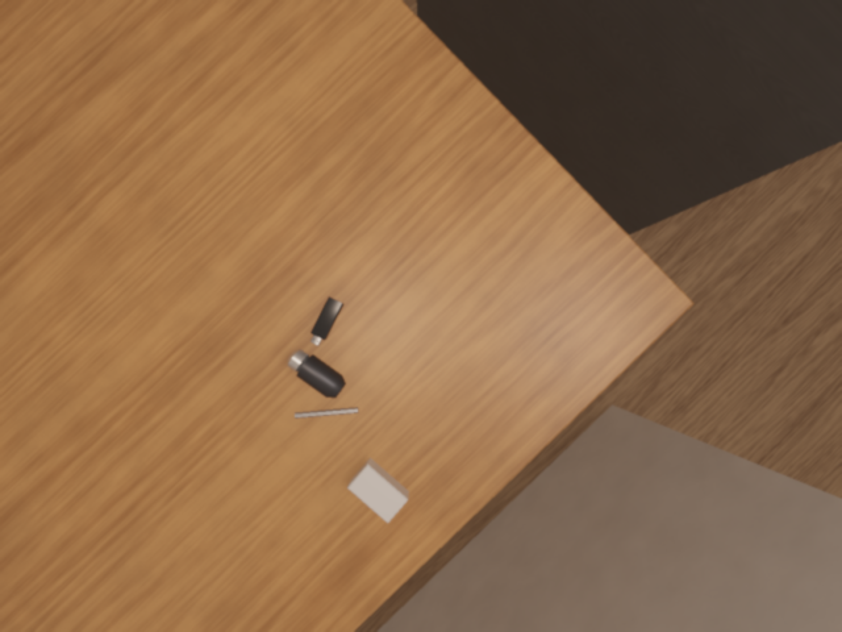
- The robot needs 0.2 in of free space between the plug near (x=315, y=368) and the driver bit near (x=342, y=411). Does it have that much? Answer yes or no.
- yes
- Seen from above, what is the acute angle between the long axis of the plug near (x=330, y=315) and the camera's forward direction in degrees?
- 28 degrees
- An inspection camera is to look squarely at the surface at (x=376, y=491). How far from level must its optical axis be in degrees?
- 90 degrees
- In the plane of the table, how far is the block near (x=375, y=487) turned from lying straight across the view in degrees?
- 41 degrees
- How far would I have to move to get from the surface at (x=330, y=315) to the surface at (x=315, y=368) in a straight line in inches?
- 1.9 in
